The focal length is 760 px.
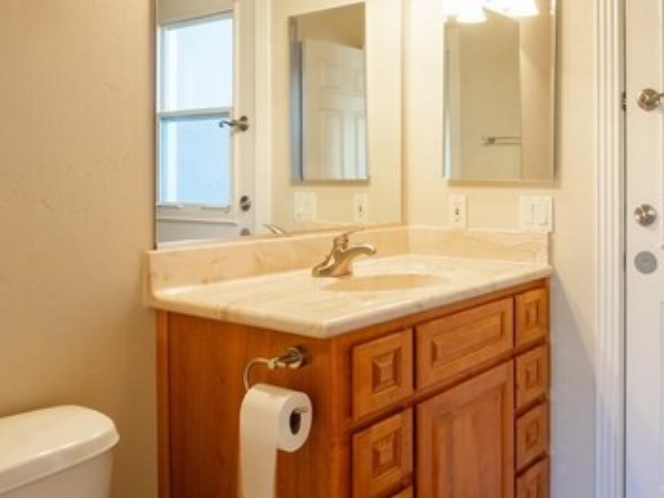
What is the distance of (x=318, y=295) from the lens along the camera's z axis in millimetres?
1746

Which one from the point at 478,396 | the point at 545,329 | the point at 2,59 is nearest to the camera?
the point at 2,59

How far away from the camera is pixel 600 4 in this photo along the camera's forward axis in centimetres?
213

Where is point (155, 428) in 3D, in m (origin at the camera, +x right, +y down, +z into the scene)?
(-0.41, 0.42, 1.78)

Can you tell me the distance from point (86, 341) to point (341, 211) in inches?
38.2

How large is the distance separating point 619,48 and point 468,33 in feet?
1.65

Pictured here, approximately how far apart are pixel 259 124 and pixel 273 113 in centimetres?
8

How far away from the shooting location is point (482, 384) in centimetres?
189

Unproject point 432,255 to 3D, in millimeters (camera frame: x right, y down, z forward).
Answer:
(339, 23, 2503)

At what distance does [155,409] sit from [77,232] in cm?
44

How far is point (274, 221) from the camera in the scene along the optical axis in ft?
7.07

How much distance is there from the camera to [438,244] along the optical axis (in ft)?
8.21

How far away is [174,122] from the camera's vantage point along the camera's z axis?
1.84 m

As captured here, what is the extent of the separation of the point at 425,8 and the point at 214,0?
85cm

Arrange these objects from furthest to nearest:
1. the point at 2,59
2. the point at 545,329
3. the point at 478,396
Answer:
the point at 545,329 > the point at 478,396 > the point at 2,59

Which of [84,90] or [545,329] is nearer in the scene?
[84,90]

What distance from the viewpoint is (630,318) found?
6.96 feet

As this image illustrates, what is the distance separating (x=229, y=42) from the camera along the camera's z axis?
199 cm

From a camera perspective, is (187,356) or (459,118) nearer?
(187,356)

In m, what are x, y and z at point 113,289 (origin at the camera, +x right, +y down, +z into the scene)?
(-0.48, 0.09, 1.71)

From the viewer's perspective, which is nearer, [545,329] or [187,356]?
[187,356]

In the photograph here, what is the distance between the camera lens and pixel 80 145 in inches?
65.1

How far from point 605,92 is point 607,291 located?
58 centimetres
